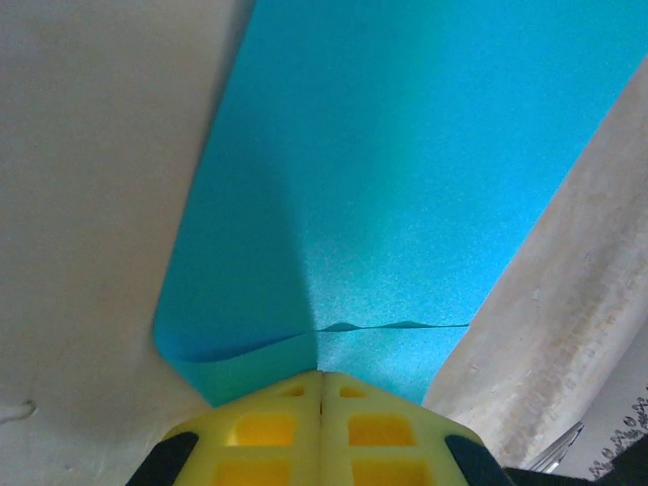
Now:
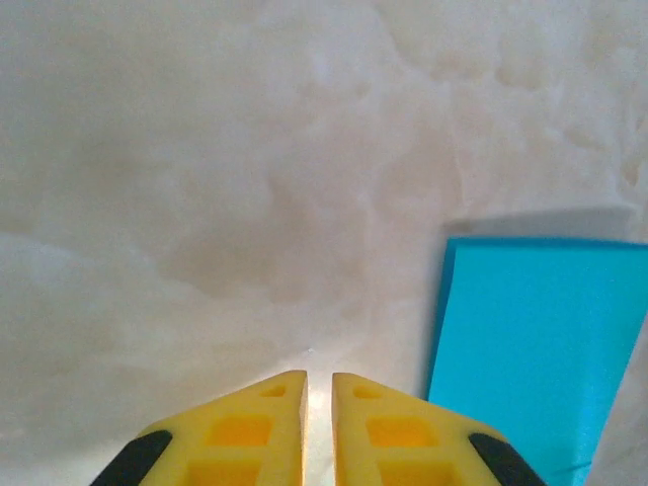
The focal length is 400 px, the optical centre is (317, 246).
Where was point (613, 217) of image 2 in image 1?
out of view
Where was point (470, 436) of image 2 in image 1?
on the gripper
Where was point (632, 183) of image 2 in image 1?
out of view
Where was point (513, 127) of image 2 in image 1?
out of view
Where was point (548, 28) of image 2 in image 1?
out of view
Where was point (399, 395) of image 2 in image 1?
on the gripper
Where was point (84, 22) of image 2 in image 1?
out of view
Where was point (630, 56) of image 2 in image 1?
out of view
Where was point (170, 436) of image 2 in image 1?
on the gripper
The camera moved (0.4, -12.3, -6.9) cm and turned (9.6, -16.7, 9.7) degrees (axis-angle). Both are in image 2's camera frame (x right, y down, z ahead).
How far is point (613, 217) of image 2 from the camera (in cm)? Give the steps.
Match in image 1: out of view, so can't triangulate
Depth ≈ 15.1 cm
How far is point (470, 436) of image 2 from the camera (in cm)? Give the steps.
Match in image 1: it moves with the camera, so can't triangulate
Depth ≈ 6.3 cm
